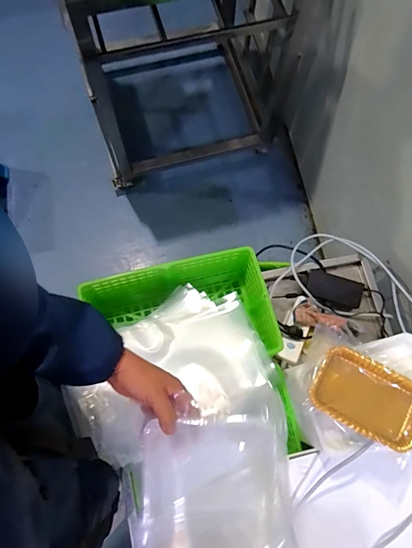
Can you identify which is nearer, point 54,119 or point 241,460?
point 241,460

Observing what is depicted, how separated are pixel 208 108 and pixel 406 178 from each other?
2.671ft

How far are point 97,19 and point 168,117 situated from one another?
0.628m

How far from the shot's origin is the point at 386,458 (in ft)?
2.209

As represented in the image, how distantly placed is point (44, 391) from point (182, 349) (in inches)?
9.68

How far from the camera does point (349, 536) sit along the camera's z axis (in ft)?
2.113

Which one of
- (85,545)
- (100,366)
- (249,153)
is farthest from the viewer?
(249,153)

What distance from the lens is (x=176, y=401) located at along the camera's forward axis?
444 mm

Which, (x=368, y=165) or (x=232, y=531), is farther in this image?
(x=368, y=165)

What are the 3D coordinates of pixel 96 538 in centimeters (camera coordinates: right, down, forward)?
(-15.4, 37.5, 49.4)

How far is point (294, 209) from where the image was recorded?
1.430m

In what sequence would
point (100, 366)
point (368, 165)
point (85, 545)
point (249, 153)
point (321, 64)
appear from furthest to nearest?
point (249, 153) → point (321, 64) → point (368, 165) → point (85, 545) → point (100, 366)

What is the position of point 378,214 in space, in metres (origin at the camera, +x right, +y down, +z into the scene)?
(0.482, -0.161, 1.053)

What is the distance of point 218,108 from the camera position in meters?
1.478

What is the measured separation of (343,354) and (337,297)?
10.07 inches

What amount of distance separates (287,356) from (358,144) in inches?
26.03

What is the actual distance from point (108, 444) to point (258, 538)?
0.859 feet

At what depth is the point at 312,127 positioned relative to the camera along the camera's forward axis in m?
1.339

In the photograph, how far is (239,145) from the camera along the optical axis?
142.0 cm

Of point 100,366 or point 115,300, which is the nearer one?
point 100,366

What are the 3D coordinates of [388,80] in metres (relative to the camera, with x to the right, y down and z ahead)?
(0.444, -0.463, 0.944)

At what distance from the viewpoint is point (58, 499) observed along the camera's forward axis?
15.81 inches

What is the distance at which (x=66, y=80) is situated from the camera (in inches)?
61.21
